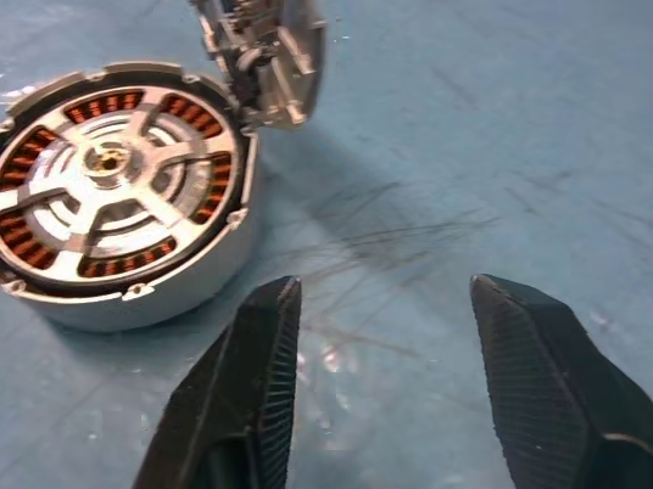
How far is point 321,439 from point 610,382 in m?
0.095

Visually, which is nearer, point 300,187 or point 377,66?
point 300,187

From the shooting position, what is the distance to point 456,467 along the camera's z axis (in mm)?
138

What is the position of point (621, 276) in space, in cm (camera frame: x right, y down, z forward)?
(10.4, 1.1, 16.7)

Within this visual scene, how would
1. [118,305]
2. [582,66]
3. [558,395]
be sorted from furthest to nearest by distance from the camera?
1. [582,66]
2. [118,305]
3. [558,395]

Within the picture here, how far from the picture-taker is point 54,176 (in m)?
0.159

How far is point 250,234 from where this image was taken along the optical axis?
158 mm

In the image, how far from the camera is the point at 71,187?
0.156 m

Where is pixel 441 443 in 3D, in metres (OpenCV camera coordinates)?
(0.034, 0.059, 0.141)

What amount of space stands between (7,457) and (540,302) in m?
0.156

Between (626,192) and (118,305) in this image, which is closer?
(118,305)

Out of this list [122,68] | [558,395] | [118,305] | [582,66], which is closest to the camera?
[558,395]

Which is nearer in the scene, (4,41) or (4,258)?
(4,258)

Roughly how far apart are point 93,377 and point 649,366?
17.8cm

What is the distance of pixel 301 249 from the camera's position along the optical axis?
0.175 metres

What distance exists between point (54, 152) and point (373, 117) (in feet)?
0.400

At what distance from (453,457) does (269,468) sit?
0.088m

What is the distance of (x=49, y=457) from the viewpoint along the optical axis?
0.474 ft

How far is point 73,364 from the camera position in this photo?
0.157 metres

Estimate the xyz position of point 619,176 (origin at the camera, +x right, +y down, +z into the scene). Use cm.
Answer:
(11.5, -2.7, 18.7)

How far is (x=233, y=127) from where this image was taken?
0.549ft

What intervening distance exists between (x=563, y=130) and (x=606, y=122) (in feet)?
0.064

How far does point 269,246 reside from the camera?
0.577ft
